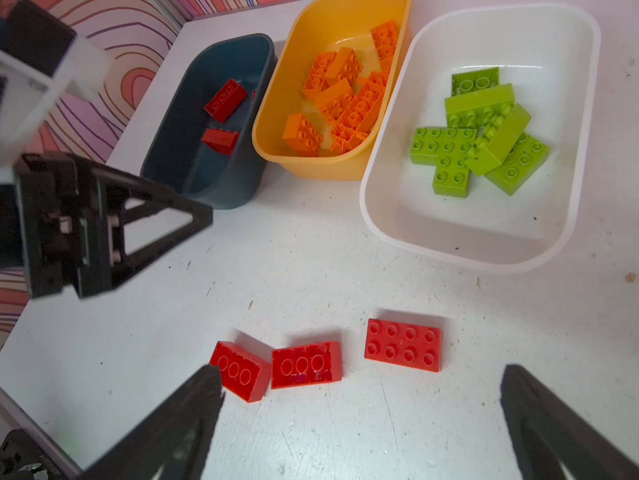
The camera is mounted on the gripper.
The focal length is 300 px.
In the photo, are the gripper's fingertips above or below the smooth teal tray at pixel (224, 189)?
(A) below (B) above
A
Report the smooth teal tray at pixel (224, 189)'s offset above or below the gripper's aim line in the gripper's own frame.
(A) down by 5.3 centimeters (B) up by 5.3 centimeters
A
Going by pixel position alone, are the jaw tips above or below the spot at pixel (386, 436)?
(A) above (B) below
A
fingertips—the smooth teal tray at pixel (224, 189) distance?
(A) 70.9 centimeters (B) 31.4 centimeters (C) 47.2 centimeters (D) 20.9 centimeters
B
